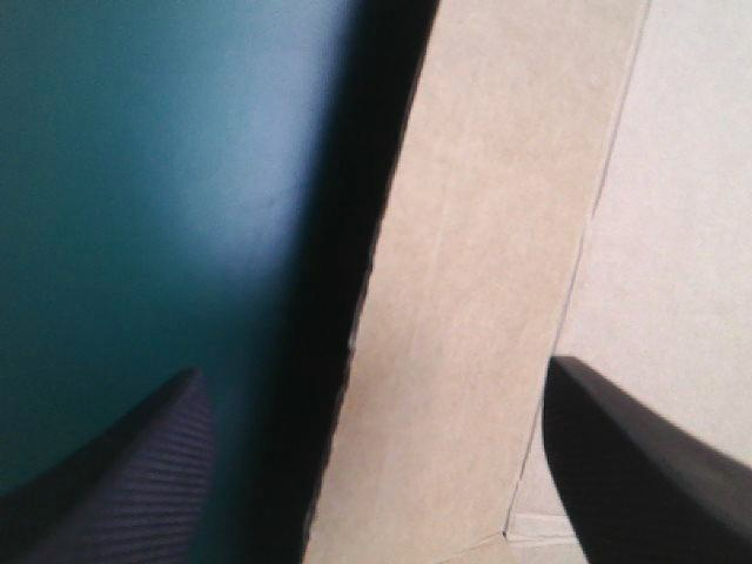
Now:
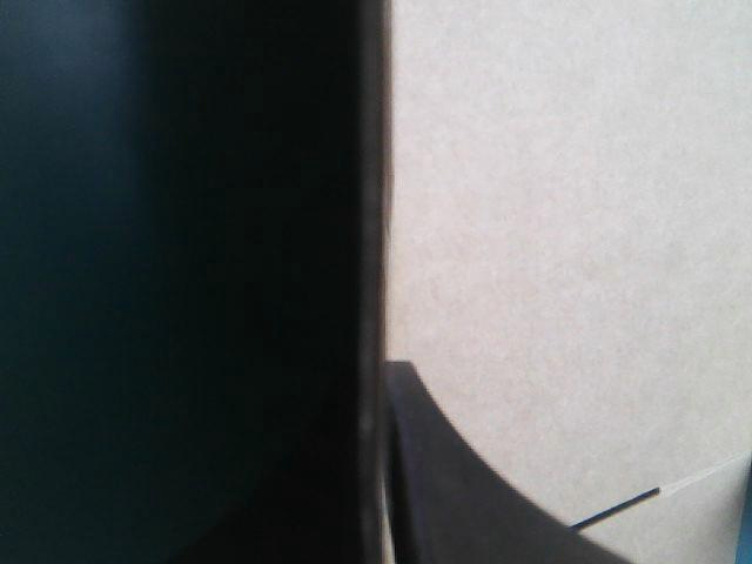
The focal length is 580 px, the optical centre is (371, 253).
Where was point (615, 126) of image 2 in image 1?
out of view
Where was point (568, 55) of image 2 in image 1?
out of view
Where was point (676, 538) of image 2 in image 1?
out of view
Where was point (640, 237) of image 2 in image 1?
out of view
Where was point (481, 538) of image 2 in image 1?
on the gripper
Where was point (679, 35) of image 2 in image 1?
out of view
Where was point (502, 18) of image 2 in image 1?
out of view
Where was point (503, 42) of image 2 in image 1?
out of view
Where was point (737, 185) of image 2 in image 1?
out of view
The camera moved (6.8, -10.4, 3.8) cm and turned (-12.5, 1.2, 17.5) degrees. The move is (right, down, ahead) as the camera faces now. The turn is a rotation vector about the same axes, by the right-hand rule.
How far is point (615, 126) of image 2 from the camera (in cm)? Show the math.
In image 1: out of view, so can't triangulate
Depth ≈ 17.7 cm
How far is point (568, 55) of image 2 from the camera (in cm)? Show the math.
In image 1: out of view, so can't triangulate
Depth ≈ 16.3 cm
